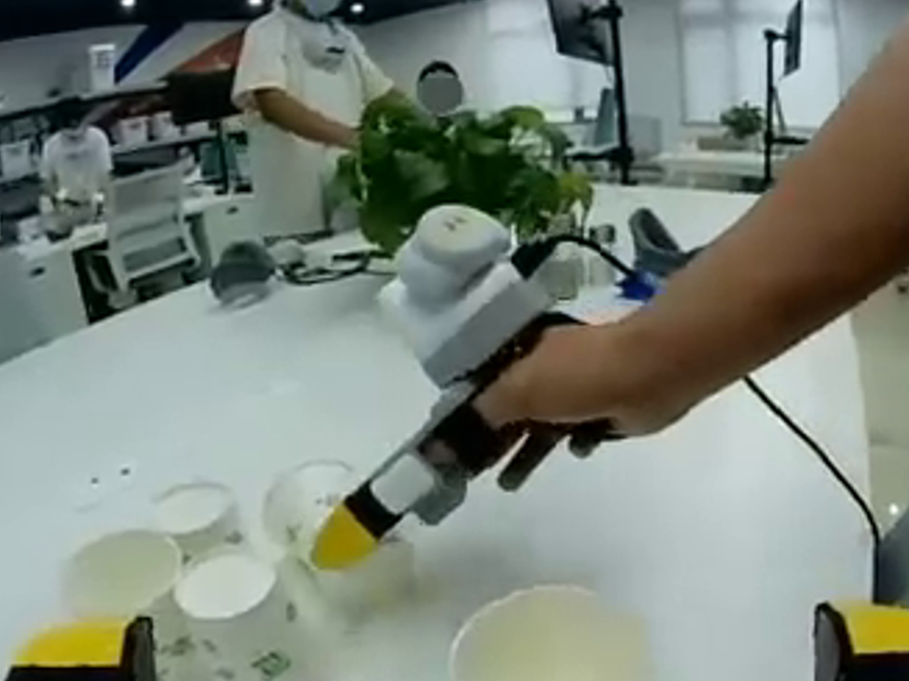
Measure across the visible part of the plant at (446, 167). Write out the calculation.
True size ≈ 33.1 cm
Edge pixels: (336, 179), (563, 156)
Size in the image = √((563 − 336)² + (179 − 156)²) = 228 px
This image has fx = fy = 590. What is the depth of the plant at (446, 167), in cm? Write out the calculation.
Depth = focal length × true size ÷ size in the image = 590 × 33.1 ÷ 228 = 85.7 cm
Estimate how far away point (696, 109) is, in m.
5.175
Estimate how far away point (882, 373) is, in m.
2.209
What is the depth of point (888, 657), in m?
0.071
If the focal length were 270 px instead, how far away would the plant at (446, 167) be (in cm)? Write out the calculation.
Depth = focal length × true size ÷ size in the image = 270 × 33.1 ÷ 228 = 39.2 cm
